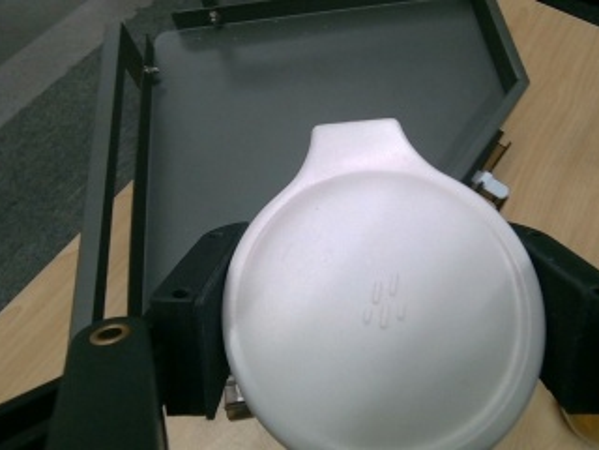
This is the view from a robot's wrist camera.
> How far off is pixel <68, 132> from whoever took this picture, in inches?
54 inches
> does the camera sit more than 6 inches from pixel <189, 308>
no
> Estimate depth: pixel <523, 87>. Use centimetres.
30 centimetres
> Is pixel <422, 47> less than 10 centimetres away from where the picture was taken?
no
